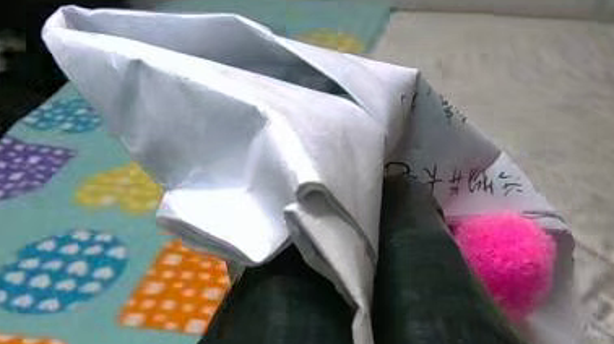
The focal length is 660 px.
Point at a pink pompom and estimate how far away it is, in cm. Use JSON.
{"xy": [507, 249], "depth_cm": 10.2}
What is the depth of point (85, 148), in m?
0.872
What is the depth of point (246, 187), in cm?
7.7
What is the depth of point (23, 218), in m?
0.743
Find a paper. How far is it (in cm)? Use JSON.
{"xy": [270, 135], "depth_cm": 7.3}
